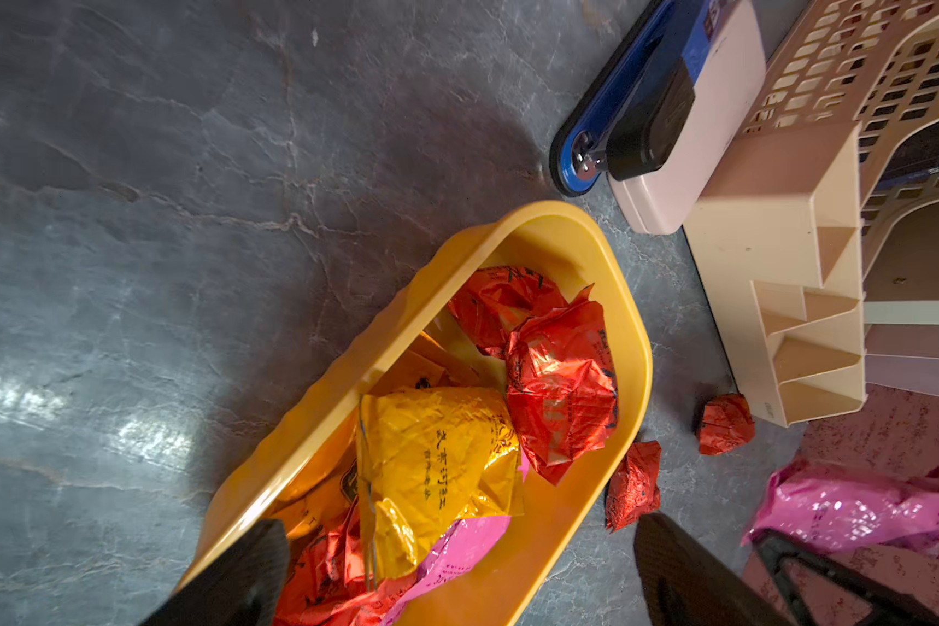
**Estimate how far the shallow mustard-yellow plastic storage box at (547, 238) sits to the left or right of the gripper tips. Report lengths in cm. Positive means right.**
+4

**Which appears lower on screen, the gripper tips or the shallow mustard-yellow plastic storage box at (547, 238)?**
the gripper tips

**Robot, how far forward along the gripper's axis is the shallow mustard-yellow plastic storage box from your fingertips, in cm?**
13

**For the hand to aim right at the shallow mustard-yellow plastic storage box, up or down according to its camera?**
up

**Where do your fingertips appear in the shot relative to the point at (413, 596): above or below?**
above

